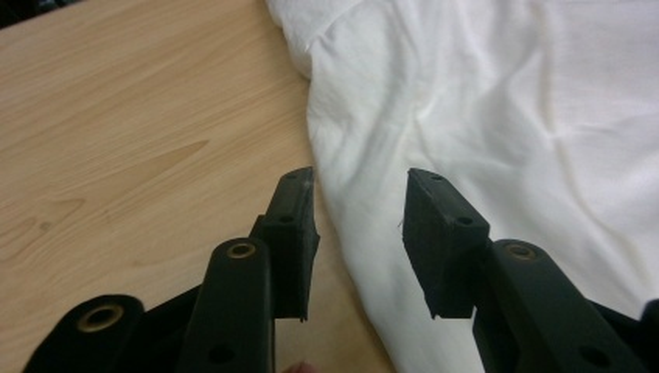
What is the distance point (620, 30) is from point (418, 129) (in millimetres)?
148

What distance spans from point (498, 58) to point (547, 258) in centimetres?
17.3

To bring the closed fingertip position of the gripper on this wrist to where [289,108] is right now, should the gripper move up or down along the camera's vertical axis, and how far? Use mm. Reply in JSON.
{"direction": "up", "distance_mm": 55}

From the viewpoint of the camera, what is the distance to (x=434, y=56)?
0.209 meters

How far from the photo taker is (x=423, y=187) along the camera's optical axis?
0.092 metres

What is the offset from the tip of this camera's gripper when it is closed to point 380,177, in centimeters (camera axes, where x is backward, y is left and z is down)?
(-5.9, -1.6, -1.2)

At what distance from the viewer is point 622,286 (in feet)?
0.440

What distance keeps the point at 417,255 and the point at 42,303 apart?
0.569ft

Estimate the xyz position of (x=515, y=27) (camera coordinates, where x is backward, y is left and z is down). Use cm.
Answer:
(-21.5, -11.9, -10.3)

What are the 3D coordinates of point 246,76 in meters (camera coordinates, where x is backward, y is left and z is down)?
(-0.220, 0.055, -0.072)

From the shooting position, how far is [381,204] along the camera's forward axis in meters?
0.166

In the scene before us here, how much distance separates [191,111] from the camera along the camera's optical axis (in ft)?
0.687

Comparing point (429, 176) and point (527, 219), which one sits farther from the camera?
point (527, 219)

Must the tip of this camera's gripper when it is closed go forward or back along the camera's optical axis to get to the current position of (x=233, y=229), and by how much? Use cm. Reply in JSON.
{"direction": "forward", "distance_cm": 5.3}

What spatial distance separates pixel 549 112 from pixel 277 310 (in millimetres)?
176

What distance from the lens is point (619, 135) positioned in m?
0.167

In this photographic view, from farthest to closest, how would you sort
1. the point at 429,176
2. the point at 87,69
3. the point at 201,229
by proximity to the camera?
the point at 87,69 → the point at 201,229 → the point at 429,176

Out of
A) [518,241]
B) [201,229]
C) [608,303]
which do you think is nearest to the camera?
[518,241]

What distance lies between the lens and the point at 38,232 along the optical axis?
17.5cm

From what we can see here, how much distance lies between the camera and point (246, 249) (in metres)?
0.074

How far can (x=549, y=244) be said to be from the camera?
145 mm

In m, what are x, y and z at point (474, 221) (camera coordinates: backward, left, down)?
(-0.075, -0.032, 0.008)

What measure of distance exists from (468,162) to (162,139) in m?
0.173

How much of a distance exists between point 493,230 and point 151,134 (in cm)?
19.5

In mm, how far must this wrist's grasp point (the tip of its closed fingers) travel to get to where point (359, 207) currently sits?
53
